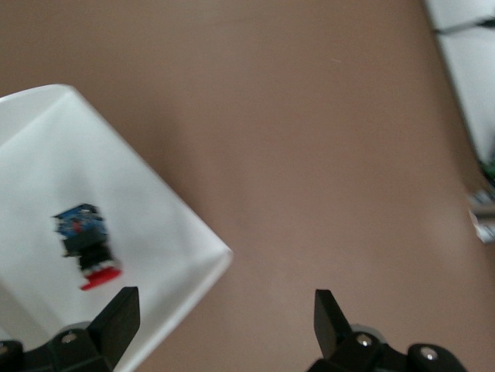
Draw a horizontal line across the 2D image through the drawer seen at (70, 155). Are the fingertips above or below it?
Below
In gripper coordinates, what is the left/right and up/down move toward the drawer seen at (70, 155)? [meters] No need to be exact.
Left: 0.18 meters, then up: 0.08 meters
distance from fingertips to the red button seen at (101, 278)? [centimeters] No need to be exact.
20 centimeters
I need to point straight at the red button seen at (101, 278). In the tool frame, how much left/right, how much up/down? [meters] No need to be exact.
Left: 0.14 meters, then down: 0.05 meters
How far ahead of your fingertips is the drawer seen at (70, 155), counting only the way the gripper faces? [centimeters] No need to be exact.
17 centimeters
